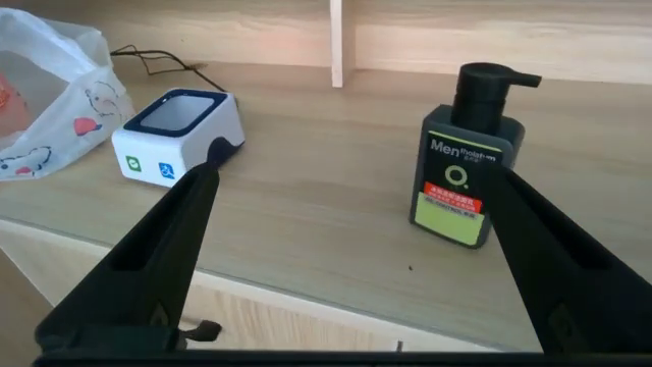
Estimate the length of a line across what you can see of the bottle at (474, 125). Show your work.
Physical size ≈ 13.9 cm
Edges: (436, 233), (496, 64)
Apparent size = √((496 - 436)² + (233 - 64)²) = 179 px
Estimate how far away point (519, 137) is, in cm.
22.8
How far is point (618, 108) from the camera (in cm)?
46.6
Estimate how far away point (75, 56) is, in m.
0.489
